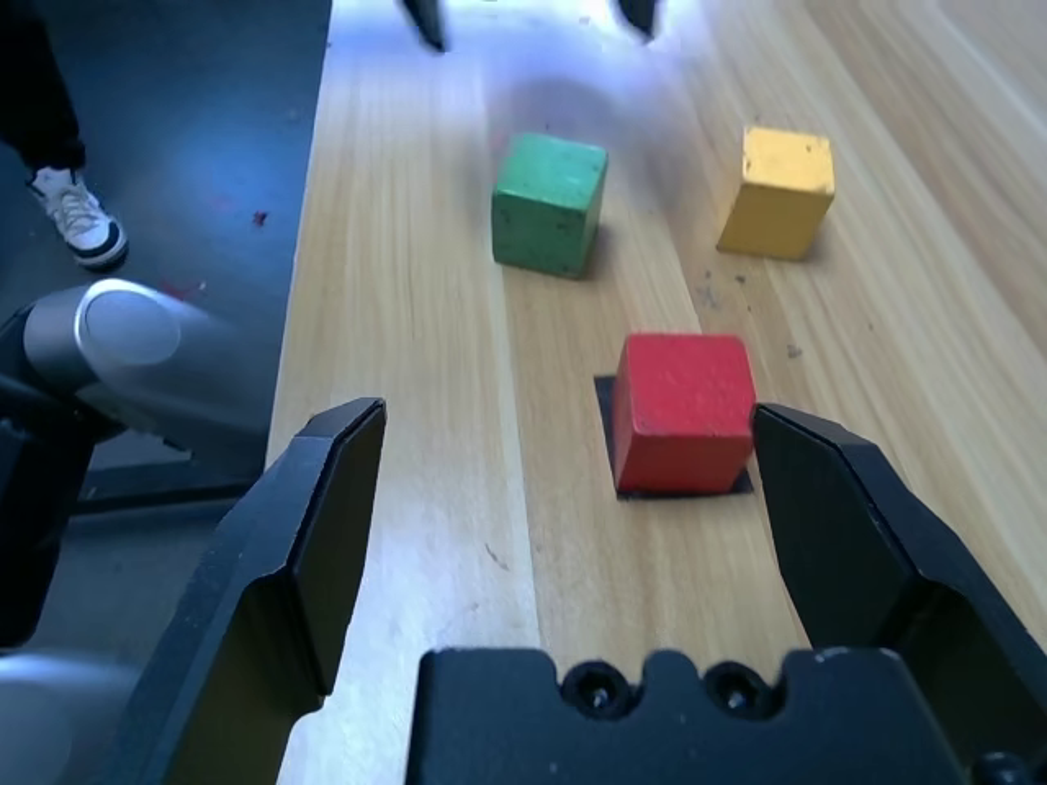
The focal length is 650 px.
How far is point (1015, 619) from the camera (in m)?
0.073
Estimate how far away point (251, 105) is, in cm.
155.0
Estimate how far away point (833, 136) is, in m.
0.333
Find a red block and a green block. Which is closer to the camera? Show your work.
Red block: at (684, 393), depth ≈ 19.6 cm
Green block: at (547, 197), depth ≈ 24.3 cm
Depths: 19.6 < 24.3
Closer to the camera: red block
